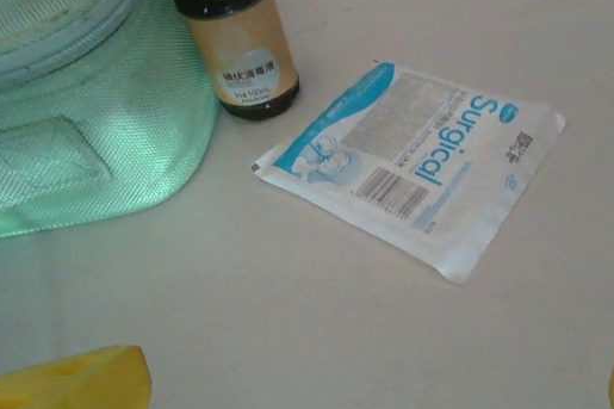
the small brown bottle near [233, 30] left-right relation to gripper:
left
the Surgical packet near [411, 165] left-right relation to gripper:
right
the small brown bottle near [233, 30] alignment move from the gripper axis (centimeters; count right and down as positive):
[-6.4, -4.8]
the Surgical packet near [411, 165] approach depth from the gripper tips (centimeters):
12.5
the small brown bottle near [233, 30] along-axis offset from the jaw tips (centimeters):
14.7
